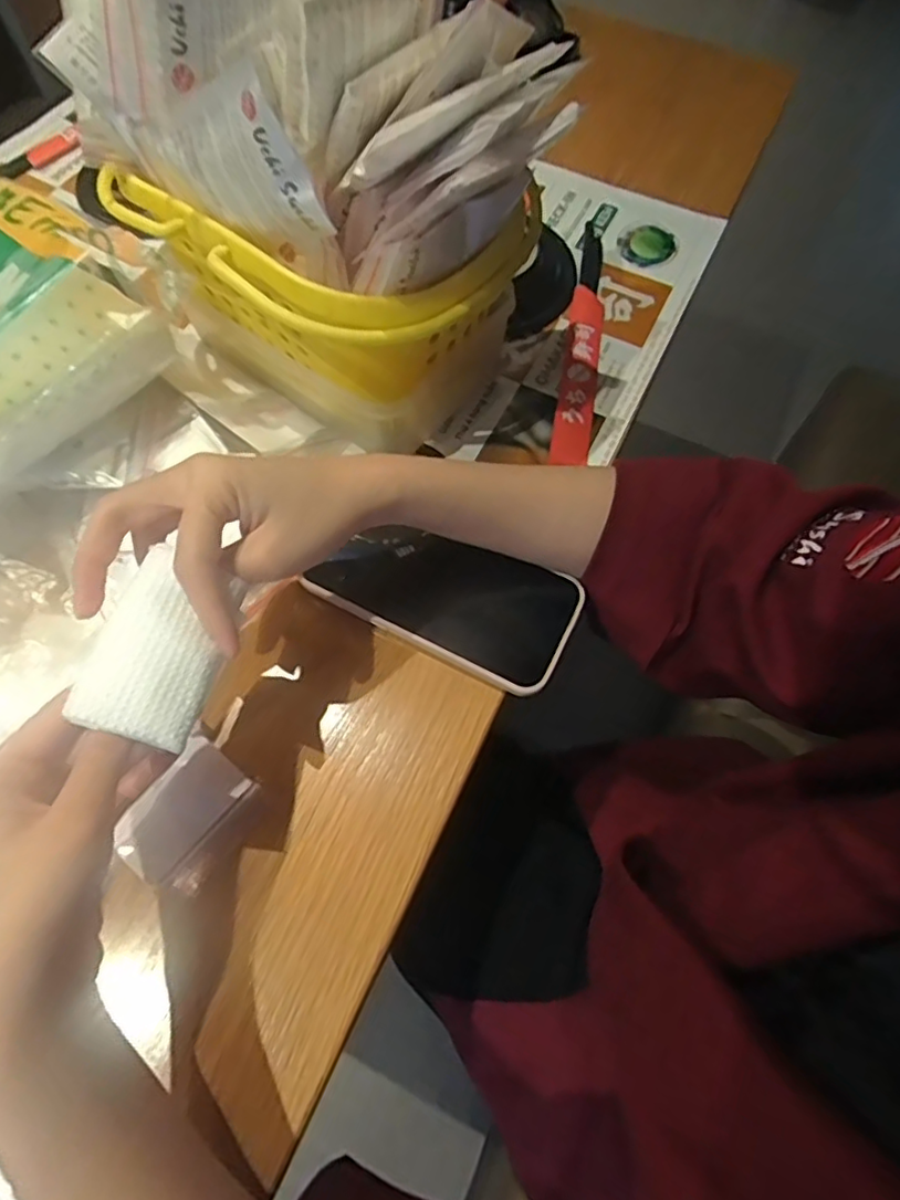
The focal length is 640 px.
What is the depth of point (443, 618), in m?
0.383
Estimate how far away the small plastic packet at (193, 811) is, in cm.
33.7
